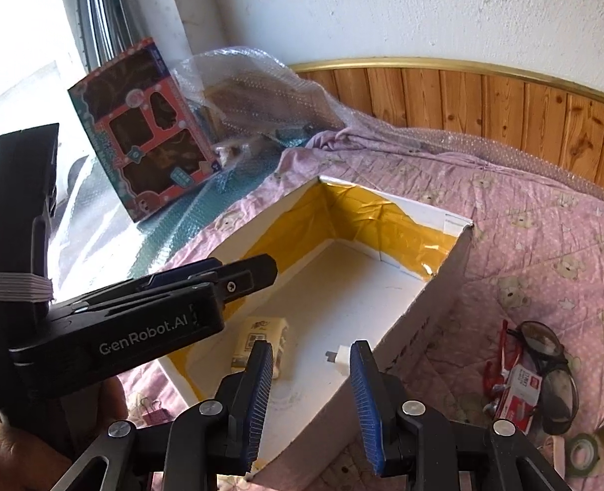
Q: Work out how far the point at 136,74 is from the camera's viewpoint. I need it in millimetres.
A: 673 mm
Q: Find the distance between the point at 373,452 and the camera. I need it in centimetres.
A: 7 cm
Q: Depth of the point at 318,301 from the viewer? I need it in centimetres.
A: 41 cm
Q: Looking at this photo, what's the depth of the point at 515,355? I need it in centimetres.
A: 27 cm
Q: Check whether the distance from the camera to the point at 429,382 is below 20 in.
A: yep
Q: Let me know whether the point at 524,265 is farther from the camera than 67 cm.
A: nope
